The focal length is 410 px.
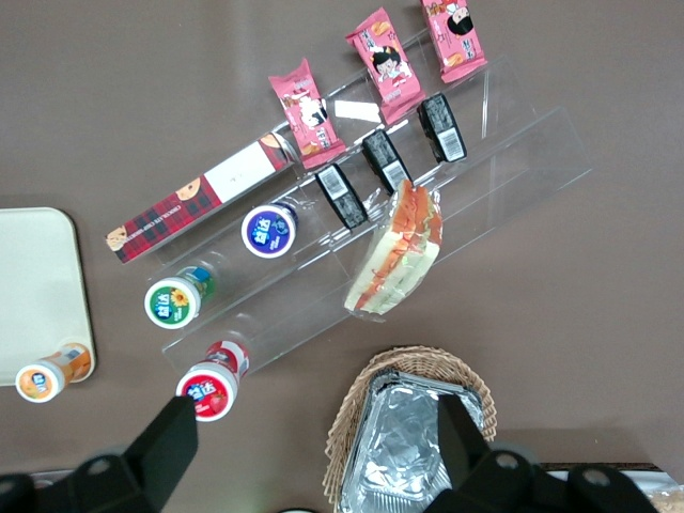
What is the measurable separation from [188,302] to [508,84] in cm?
50.5

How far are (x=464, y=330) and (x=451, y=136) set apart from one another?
317mm

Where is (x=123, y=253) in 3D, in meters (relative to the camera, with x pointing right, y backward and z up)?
(-0.268, -0.491, 0.004)

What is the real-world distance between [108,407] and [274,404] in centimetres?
26.3

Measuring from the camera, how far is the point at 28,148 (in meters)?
0.575

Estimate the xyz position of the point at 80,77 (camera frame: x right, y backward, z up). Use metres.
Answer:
(-0.365, -0.560, 0.247)

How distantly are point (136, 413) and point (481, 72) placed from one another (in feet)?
2.391

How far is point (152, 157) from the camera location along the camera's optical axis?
1.904 ft

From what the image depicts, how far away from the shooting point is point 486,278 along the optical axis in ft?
2.025

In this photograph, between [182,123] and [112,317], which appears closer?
[182,123]

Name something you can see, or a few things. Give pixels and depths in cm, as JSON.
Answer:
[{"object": "foil container", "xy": [401, 449], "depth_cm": 59.0}]

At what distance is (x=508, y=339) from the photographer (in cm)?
63.4

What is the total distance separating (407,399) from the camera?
22.60 inches

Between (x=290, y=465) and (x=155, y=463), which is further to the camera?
(x=290, y=465)

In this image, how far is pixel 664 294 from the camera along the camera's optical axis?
0.624 m

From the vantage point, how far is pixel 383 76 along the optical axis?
0.502 metres

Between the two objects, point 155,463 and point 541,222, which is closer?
point 155,463

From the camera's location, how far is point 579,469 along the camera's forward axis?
0.307 feet
